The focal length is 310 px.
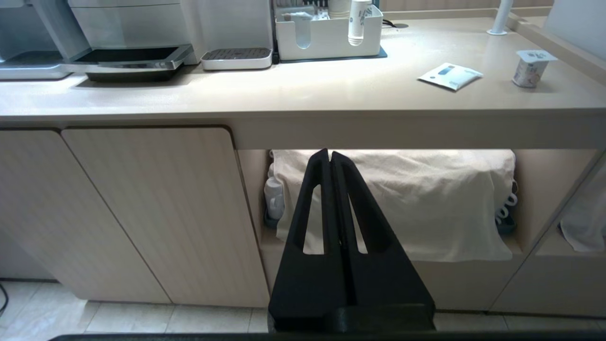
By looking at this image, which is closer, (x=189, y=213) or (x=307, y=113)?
(x=307, y=113)

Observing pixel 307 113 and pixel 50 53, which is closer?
pixel 307 113

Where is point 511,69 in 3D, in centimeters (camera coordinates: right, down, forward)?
(50.6, -25.1, 73.6)

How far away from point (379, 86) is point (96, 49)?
768mm

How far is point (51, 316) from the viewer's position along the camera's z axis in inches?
49.76

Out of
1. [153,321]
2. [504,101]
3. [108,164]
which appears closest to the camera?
[504,101]

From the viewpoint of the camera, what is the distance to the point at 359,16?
78.5 cm

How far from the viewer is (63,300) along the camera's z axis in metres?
1.306

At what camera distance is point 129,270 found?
1090 millimetres

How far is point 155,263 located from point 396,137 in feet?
2.909

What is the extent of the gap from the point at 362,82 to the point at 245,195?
404mm

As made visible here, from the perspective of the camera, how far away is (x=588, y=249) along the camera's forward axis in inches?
35.90

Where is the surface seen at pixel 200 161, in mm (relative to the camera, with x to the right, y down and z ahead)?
(-241, -29, 727)

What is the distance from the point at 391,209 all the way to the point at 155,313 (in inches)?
40.34

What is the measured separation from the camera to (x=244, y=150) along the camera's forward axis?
763mm

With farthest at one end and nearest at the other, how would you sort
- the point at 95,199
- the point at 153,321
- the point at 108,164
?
1. the point at 153,321
2. the point at 95,199
3. the point at 108,164

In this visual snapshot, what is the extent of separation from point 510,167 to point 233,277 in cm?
94.5

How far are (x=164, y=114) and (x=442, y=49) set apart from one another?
0.759m

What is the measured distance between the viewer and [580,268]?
0.934 metres

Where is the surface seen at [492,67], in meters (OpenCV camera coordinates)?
(0.469, -0.260, 0.751)

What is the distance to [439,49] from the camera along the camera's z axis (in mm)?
862

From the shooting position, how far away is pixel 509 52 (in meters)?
0.829

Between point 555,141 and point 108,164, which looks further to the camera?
point 108,164
